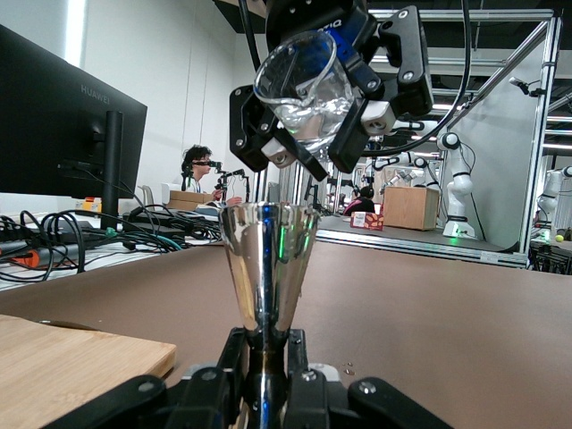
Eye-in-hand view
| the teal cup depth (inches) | Not in view |
| pixel of the steel cup | (268, 259) |
